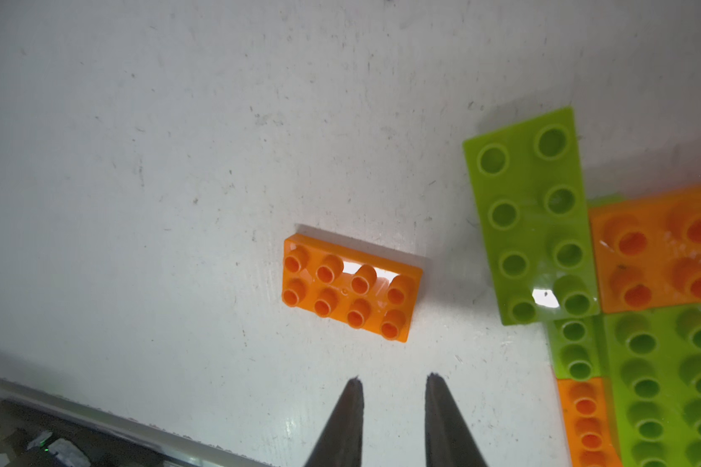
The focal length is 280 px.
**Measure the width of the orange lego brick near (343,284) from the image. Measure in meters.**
Around 0.031 metres

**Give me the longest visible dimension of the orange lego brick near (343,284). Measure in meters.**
Around 0.058 metres

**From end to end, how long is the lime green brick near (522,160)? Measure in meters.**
Around 0.061 metres

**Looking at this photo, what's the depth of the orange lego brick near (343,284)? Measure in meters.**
Around 0.122 metres

